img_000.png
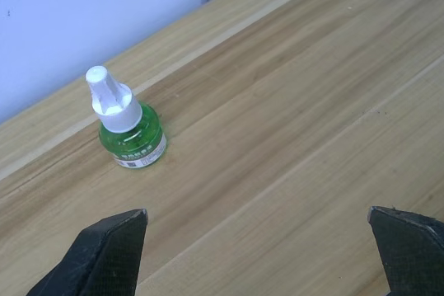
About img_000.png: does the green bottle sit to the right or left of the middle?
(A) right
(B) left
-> (B)
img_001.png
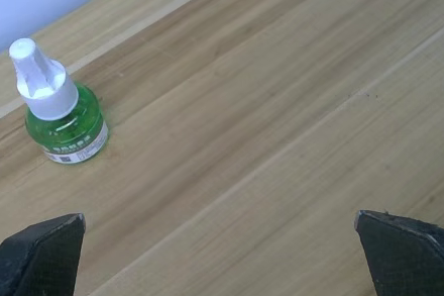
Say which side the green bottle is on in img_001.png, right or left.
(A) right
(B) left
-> (B)
